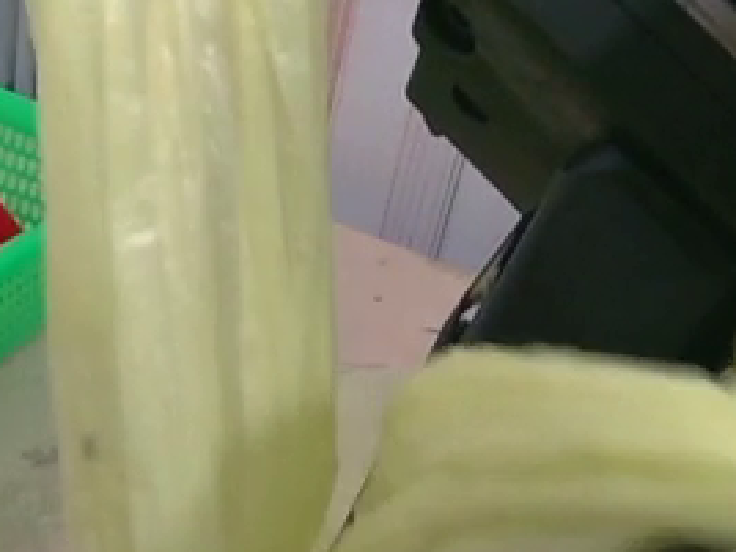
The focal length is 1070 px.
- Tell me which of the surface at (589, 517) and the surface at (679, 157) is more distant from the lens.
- The surface at (679, 157).
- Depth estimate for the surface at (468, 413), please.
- Roughly 7.9 cm.
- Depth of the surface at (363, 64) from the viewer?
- Roughly 78.2 cm.
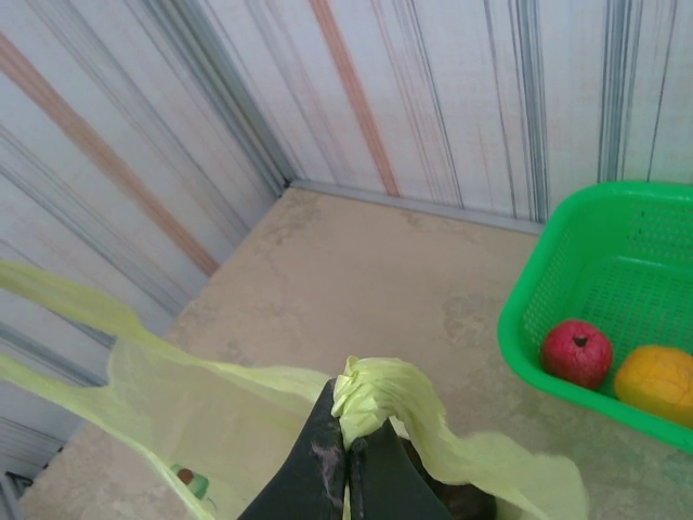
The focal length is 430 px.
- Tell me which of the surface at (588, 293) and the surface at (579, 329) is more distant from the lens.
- The surface at (588, 293).
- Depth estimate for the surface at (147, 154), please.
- Roughly 74.9 cm.
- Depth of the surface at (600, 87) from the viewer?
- Roughly 43.7 cm.
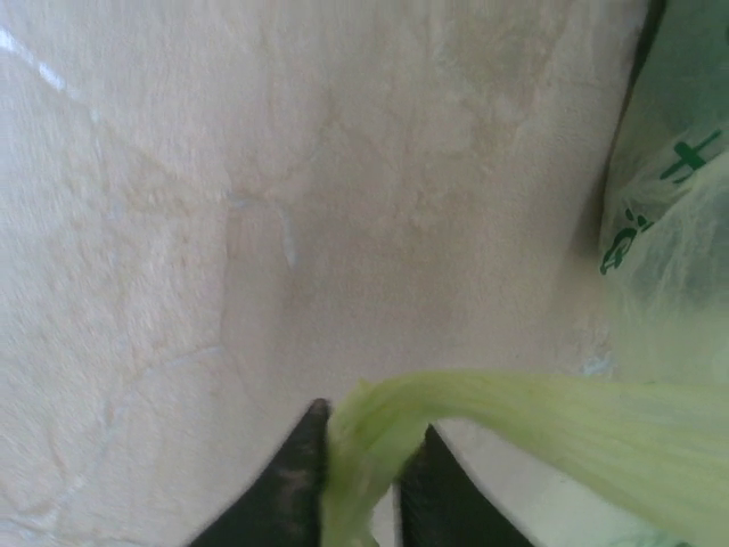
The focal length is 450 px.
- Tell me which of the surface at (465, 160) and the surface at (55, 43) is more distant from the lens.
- The surface at (465, 160).
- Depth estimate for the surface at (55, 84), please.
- Roughly 9.7 cm.
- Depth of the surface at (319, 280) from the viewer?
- Roughly 14.0 cm.
